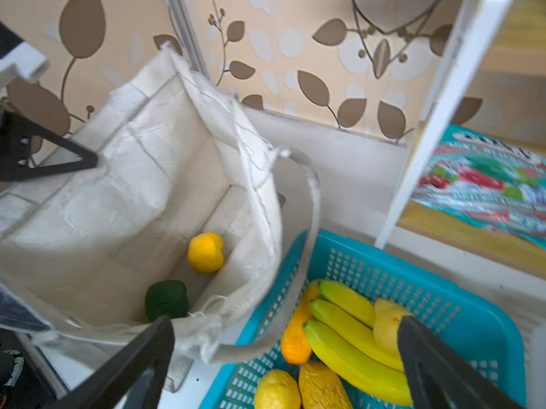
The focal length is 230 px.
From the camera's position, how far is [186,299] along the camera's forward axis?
0.387m

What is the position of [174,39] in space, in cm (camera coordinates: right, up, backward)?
(-30.5, 48.5, -72.6)

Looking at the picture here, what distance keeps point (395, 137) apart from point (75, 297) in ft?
2.271

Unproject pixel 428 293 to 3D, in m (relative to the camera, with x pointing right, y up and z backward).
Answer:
(0.194, -0.104, -0.278)

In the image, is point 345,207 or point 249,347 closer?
point 249,347

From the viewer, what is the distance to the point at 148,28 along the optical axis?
2.161 ft

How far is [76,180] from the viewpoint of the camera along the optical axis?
294mm

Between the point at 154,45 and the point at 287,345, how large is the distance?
0.806m

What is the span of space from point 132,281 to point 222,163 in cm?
25.4

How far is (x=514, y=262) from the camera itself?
214 mm

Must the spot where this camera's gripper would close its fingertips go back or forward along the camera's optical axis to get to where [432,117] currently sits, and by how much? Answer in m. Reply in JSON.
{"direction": "forward", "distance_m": 0.066}

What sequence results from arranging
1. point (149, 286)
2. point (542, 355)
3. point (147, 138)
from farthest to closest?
point (149, 286)
point (147, 138)
point (542, 355)

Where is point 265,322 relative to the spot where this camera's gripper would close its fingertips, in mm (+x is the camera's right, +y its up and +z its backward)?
(-13, -86, -189)

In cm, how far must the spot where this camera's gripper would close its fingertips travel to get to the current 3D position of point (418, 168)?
17.7

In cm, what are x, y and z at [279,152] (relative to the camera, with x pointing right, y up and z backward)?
(0.8, 4.8, -22.5)

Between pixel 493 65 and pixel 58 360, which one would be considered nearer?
pixel 493 65

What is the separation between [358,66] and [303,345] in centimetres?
55.1

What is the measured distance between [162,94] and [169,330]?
0.320 m

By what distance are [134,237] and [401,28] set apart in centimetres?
59.9

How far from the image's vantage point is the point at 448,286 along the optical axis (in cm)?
26.2

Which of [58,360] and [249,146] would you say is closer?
[249,146]

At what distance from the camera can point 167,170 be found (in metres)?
0.365

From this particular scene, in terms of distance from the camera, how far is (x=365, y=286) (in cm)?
33.5

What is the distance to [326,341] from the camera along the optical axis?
28.2cm

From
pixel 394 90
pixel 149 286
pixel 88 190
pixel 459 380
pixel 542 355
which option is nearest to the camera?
pixel 459 380

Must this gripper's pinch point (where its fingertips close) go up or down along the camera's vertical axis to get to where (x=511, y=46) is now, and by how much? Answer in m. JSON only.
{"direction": "up", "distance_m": 0.133}

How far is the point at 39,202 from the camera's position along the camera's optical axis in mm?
268
